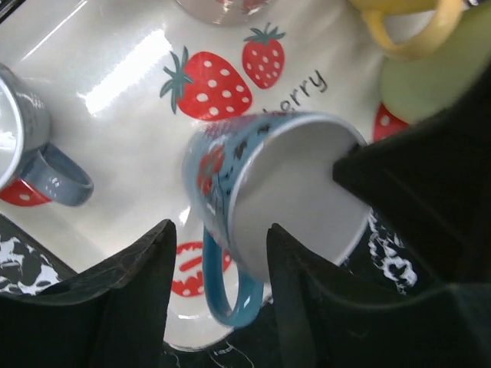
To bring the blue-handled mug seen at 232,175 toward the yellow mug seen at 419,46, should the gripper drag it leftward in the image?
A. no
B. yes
A
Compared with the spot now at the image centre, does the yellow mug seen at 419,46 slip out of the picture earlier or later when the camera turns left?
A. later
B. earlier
B
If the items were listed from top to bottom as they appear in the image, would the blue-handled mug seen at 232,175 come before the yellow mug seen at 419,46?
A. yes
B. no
B
